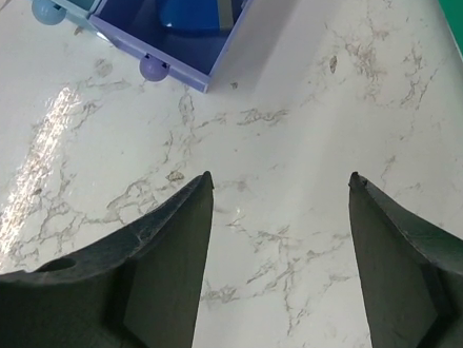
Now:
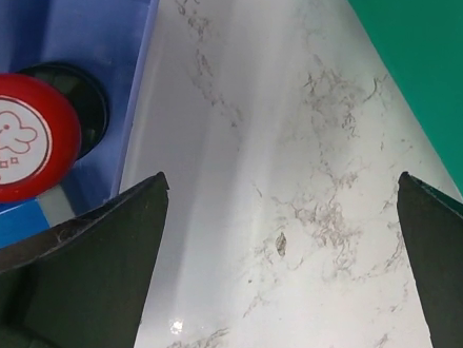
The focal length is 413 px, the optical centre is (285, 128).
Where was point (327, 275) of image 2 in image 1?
[360, 96]
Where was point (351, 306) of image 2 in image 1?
[373, 124]
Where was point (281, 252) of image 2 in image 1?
[332, 69]
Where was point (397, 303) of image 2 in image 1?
[404, 134]
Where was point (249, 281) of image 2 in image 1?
[309, 82]
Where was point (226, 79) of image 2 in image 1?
out of view
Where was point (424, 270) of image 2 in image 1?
on the gripper
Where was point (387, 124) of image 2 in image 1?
[412, 6]
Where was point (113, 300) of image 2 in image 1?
on the gripper
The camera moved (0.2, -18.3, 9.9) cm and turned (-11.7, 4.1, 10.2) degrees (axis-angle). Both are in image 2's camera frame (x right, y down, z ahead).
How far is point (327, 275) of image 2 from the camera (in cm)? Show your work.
Same point in image 1: (360, 96)
Lens distortion: small
Without the rotation = (360, 96) rotated by (11.7, -4.1, -10.2) degrees = (318, -1)
Parallax in y = -1 - 275 = -276 px
Pixels from centre = -1 - 128 = -129 px
Depth = (focal length * move down - pixels from centre * move ahead) / parallax = (413 * (-18.3) - (-129) * 9.9) / (-276) = (-7557.9 - (-1277.1)) / (-276) = -6280.8 / (-276) = 22.8 cm
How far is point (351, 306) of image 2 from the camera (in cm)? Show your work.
Same point in image 1: (373, 124)
Lens distortion: small
Without the rotation = (373, 124) rotated by (11.7, -4.1, -10.2) degrees = (335, 26)
Parallax in y = 26 - 306 = -280 px
Pixels from centre = 26 - 128 = -102 px
Depth = (focal length * move down - pixels from centre * move ahead) / parallax = (413 * (-18.3) - (-102) * 9.9) / (-280) = (-7557.9 - (-1009.8)) / (-280) = -6548.1 / (-280) = 23.4 cm
